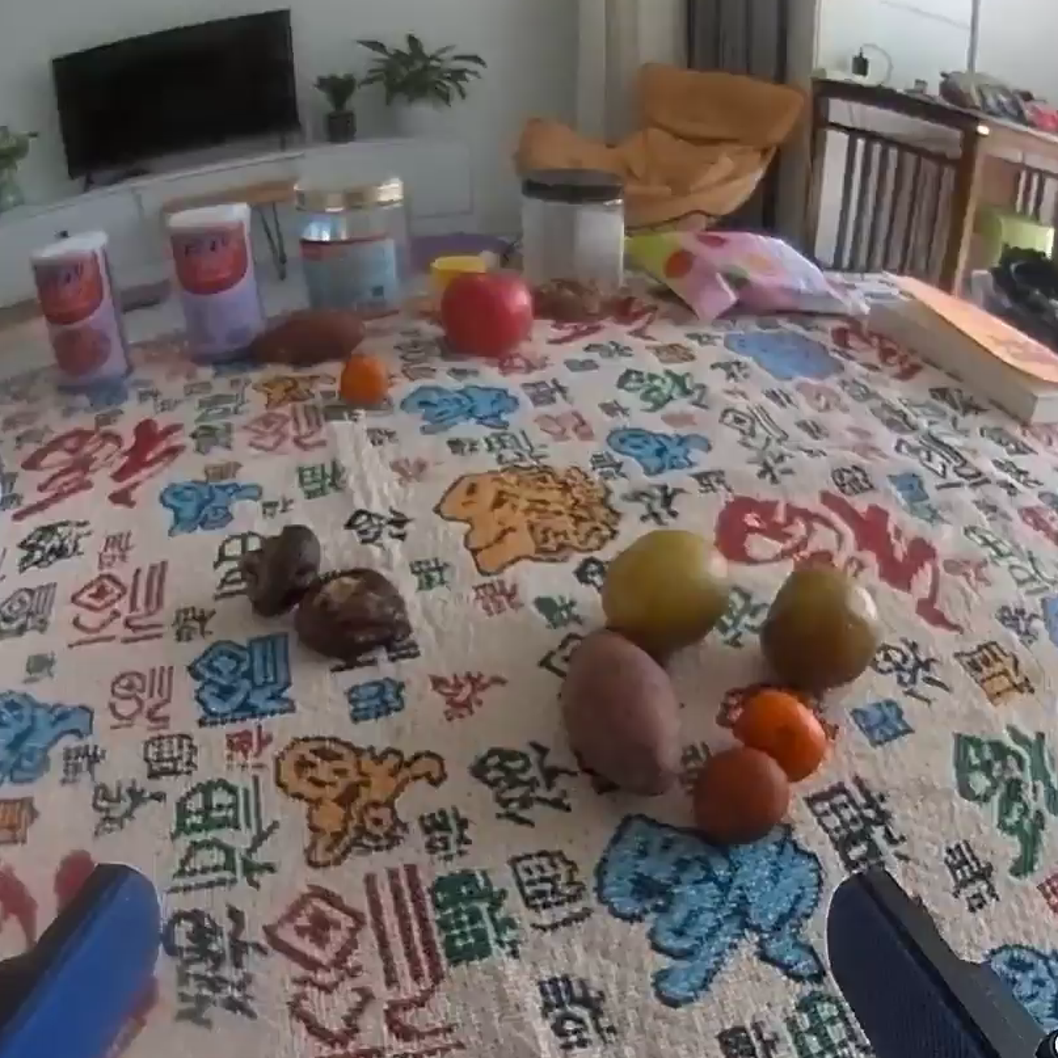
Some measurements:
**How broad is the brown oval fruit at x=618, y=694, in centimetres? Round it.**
4 centimetres.

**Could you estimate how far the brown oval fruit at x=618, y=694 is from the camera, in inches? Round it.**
10 inches.

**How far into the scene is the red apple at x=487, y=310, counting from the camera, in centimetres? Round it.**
54 centimetres.

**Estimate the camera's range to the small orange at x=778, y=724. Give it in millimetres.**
260 millimetres.

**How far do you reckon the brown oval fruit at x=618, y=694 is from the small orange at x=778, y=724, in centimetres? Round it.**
6 centimetres.

